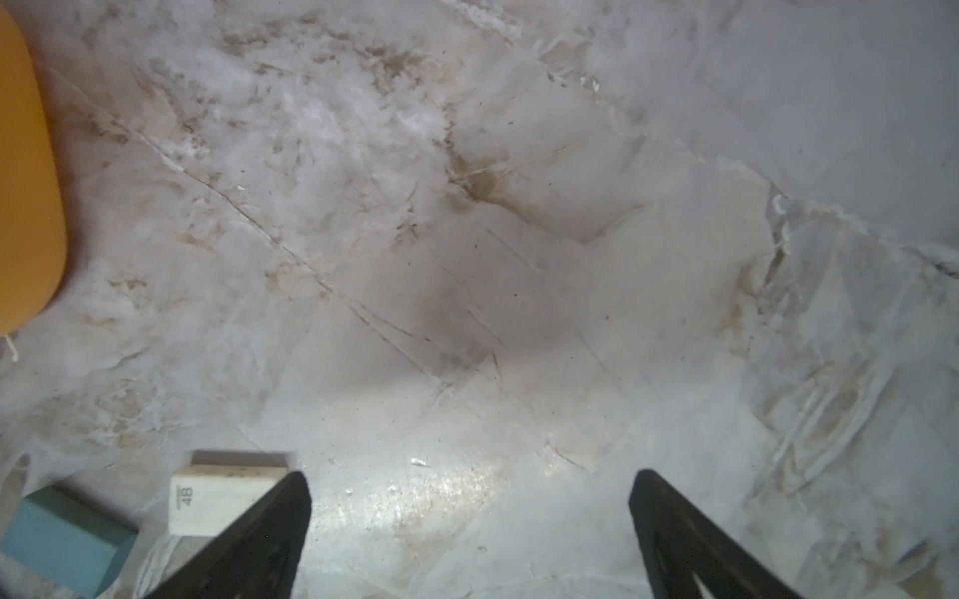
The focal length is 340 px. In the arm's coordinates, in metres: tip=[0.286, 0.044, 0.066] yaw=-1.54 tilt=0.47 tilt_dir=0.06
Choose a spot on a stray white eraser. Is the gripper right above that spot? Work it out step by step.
Stray white eraser: at (218, 497)
Spot straight below the gripper: (476, 422)
Gap right in the picture: about -0.106 m
Gap up in the picture: about -0.027 m
Picture right, in the arm's axes = (cos(yaw), sin(yaw)) = (cos(-1.54), sin(-1.54)) = (0.031, -1.000)
Picture up, in the arm's axes = (-sin(yaw), cos(yaw)) = (1.000, 0.031)
Move = gap right * picture right + gap up * picture up = -0.106 * (0.031, -1.000) + (-0.027) * (1.000, 0.031) = (-0.030, 0.105) m
Target = tip + move = (0.286, 0.044) + (-0.030, 0.105) = (0.256, 0.149) m
Distance to move = sqrt((-0.030)^2 + 0.105^2) = 0.109 m
Lined up (within 0.02 m)? 0.109 >= 0.02, so no
